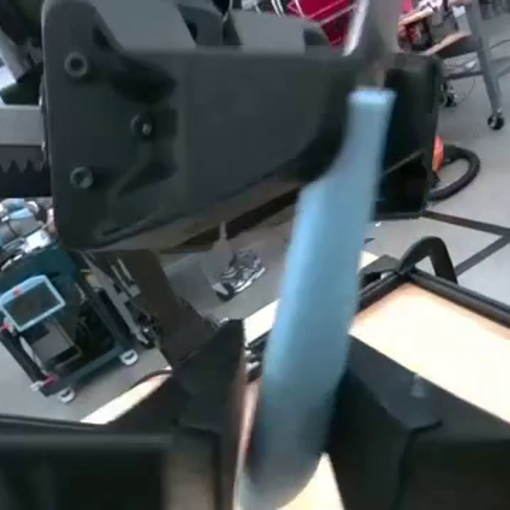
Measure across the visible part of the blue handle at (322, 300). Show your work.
True size ≈ 1.3 cm
Endpoints: (280, 291), (356, 308)
Apparent size = sqrt((356 - 280)^2 + (308 - 291)^2) = 78 px
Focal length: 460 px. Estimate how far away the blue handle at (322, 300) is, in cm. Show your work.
Depth = focal length * true size / apparent size = 460 * 1.3 / 78 = 7.7 cm
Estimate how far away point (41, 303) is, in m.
2.567
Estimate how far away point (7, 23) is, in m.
0.168
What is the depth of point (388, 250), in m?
2.694
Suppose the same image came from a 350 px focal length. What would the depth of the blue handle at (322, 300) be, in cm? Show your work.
Depth = focal length * true size / apparent size = 350 * 1.3 / 78 = 5.8 cm
